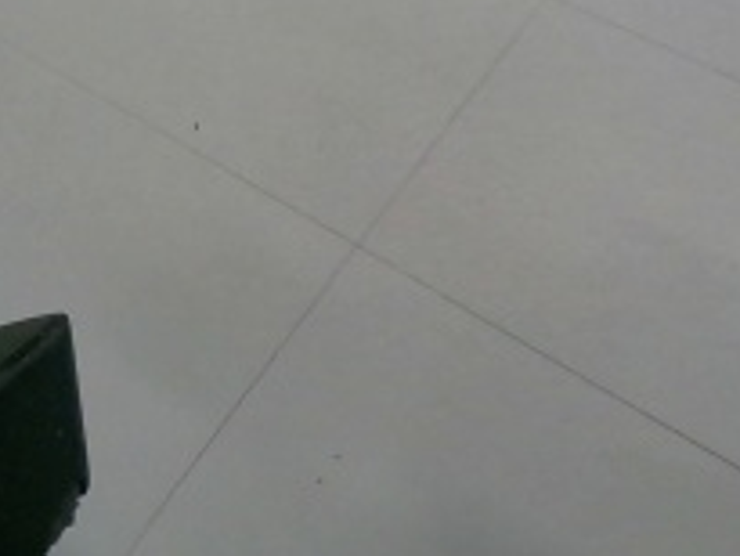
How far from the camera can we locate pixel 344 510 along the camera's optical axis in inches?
6.55

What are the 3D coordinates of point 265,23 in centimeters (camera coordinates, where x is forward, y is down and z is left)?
(22.3, -7.1, 2.9)

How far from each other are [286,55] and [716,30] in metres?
0.116

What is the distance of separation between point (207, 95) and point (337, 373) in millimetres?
87

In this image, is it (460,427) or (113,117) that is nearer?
(460,427)

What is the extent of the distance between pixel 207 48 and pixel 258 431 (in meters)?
0.110

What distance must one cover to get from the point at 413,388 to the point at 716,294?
0.241 ft

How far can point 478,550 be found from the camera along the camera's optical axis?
161mm

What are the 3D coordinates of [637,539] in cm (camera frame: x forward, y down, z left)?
(15.9, 5.4, -5.5)

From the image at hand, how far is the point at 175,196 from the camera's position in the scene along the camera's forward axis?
0.662 ft

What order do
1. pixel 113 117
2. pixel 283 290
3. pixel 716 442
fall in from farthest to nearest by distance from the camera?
pixel 113 117
pixel 283 290
pixel 716 442

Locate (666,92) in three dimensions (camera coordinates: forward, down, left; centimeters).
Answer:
(20.3, -4.8, -7.7)

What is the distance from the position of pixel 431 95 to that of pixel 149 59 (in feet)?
0.260

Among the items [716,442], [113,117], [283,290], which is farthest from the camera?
[113,117]

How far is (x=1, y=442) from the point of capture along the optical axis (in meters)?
0.076

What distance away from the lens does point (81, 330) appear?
7.42 inches

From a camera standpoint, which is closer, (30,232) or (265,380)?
(265,380)

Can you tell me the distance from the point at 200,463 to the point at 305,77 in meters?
0.105

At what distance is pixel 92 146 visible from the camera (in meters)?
0.210

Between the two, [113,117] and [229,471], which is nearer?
[229,471]

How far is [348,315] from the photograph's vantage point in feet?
0.606

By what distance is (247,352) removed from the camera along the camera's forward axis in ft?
0.600

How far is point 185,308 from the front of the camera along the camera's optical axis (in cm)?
18.9
